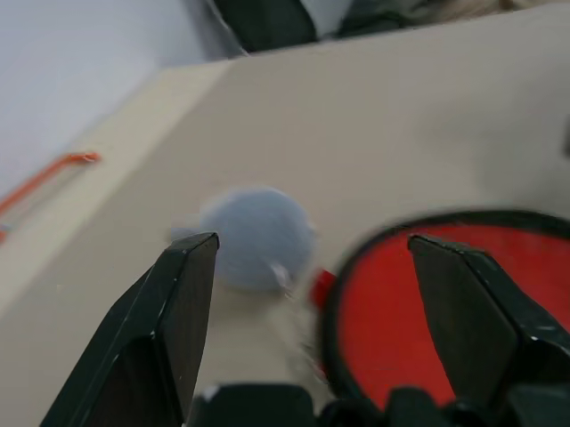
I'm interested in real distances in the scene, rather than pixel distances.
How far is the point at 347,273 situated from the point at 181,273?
17.2 cm

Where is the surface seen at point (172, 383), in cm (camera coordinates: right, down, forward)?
(-2.1, 3.1, 6.4)

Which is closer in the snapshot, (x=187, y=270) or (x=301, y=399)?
(x=301, y=399)

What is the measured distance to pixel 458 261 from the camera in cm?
7.8

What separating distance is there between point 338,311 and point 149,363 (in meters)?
0.166

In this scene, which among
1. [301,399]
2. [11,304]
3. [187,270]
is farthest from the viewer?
[11,304]

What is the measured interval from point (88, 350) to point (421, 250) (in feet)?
0.275

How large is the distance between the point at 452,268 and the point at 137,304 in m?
0.068

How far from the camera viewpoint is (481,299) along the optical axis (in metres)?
0.069

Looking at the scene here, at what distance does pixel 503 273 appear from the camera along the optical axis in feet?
0.237

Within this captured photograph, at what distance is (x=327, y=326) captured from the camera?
212 millimetres

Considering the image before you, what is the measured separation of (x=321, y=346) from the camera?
214mm

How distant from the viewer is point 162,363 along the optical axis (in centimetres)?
6.2

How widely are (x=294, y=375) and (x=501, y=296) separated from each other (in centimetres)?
17.1

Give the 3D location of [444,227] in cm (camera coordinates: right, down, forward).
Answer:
(11.0, 0.8, 23.9)

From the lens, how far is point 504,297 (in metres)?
0.066

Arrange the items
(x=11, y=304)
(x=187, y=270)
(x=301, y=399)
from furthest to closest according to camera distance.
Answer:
(x=11, y=304) > (x=187, y=270) > (x=301, y=399)

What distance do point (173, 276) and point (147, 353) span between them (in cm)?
1.6

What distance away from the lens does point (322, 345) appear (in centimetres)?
20.9

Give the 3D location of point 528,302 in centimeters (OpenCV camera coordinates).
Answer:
(4.6, 1.6, 6.5)

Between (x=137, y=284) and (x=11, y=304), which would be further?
(x=11, y=304)

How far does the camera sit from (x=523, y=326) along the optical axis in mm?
60
